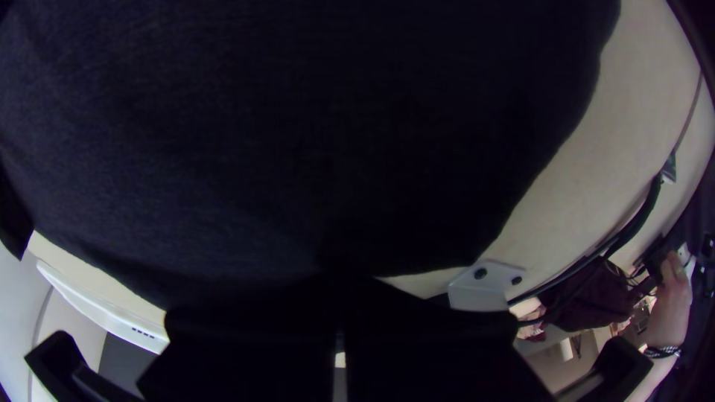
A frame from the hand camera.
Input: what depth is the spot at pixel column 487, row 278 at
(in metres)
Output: 0.121 metres
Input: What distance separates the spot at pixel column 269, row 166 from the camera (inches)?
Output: 2.8 inches
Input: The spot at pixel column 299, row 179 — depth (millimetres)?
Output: 74 millimetres
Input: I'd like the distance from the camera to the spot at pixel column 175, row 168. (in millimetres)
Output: 69 millimetres
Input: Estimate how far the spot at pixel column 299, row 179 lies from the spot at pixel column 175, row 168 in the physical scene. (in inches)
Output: 1.6 inches
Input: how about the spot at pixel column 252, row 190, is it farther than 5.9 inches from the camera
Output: No
